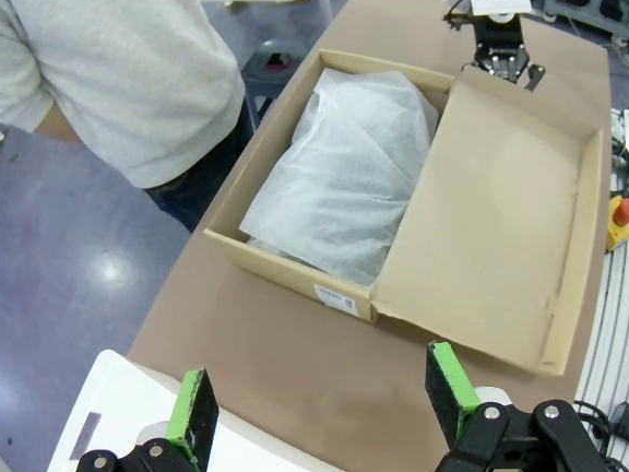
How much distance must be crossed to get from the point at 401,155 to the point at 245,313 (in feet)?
0.979

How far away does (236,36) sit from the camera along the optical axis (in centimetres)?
219.3

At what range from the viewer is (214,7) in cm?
239.3

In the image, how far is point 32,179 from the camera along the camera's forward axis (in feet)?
7.164

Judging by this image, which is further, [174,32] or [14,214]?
[14,214]

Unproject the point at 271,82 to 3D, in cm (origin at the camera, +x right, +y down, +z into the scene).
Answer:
(-16.0, -57.2, 139.9)

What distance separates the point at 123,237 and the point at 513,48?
6.089ft

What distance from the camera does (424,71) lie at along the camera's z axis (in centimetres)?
50.7

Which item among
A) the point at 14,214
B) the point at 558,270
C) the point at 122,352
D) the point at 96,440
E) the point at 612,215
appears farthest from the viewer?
the point at 14,214

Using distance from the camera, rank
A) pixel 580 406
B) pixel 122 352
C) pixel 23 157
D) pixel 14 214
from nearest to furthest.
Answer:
1. pixel 580 406
2. pixel 122 352
3. pixel 14 214
4. pixel 23 157

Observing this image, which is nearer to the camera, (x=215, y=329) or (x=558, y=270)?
(x=558, y=270)

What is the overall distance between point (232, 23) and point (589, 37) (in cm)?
227.7

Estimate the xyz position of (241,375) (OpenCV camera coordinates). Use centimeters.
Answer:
(-9.6, 18.5, 49.9)

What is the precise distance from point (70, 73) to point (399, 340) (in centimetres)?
58.1

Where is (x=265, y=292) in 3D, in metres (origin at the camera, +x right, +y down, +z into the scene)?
(-0.067, 0.078, 0.543)

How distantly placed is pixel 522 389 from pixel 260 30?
7.683 ft

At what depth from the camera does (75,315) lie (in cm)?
170.3

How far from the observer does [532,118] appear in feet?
1.556

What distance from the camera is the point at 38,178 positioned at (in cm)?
216.7

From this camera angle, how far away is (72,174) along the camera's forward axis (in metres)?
2.100

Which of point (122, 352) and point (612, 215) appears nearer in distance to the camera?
point (612, 215)

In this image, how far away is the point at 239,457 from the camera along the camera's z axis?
1.477 feet

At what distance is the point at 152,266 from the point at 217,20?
1.674m
